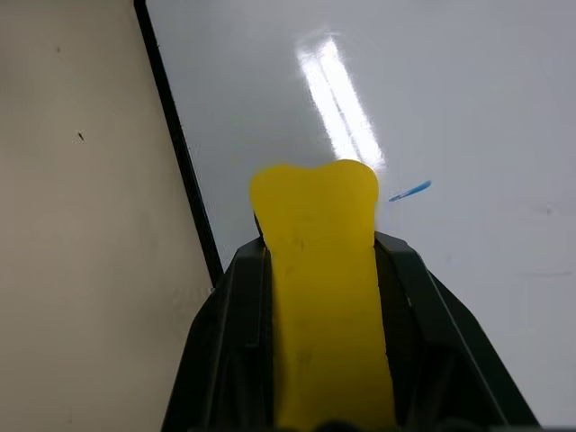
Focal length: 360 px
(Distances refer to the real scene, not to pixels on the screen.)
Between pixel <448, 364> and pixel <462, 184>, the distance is 7 cm.
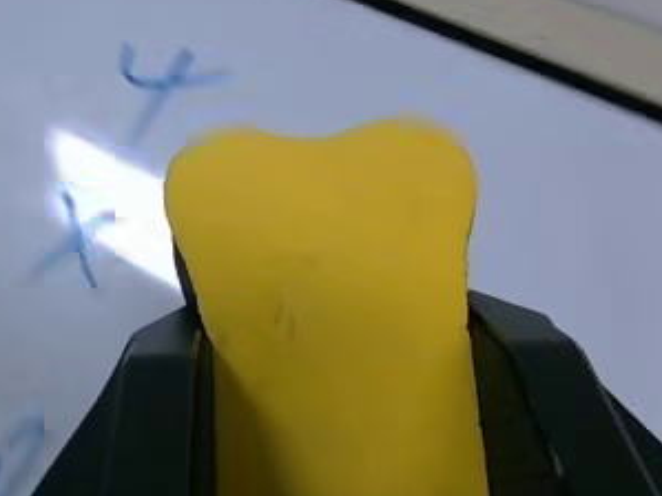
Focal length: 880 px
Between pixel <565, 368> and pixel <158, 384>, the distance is 4 cm.
